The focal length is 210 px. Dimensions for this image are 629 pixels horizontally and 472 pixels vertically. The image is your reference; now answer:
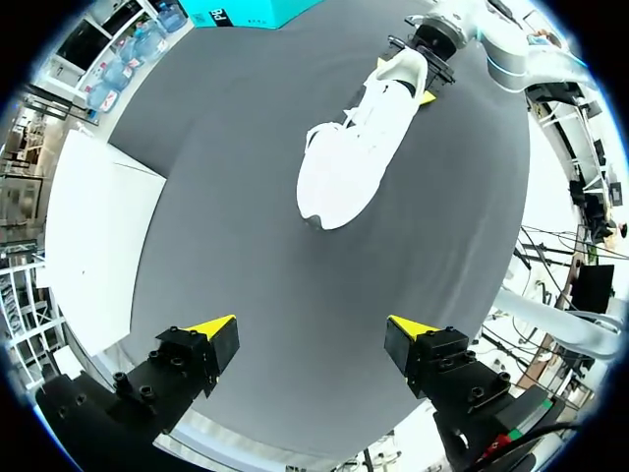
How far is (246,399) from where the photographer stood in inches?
12.40

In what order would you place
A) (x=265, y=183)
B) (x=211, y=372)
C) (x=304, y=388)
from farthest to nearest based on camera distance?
1. (x=304, y=388)
2. (x=265, y=183)
3. (x=211, y=372)

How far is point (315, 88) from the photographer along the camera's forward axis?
0.278m

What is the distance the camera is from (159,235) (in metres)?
0.294

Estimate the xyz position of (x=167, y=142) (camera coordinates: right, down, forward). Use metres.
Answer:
(-0.269, -0.183, 0.282)

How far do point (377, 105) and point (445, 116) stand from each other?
0.697ft

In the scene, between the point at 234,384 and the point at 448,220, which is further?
the point at 234,384

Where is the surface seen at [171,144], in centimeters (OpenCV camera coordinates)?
(-25.7, -17.7, 28.3)

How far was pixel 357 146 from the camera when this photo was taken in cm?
20.8

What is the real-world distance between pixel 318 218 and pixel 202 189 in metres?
0.197

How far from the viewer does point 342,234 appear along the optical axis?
0.960 ft

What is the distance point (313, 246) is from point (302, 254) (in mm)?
19

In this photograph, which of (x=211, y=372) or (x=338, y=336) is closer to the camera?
(x=211, y=372)

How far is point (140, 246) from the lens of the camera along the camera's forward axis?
285mm

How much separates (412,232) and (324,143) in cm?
18.4

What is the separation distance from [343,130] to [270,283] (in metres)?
0.230

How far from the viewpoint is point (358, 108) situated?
0.671ft

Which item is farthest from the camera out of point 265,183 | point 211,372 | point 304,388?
point 304,388

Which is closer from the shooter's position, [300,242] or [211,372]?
[211,372]

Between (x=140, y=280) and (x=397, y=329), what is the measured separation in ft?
1.436

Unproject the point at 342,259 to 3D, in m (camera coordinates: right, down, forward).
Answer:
(0.042, 0.026, 0.295)

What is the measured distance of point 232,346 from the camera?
0.299ft

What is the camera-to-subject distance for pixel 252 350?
1.003ft
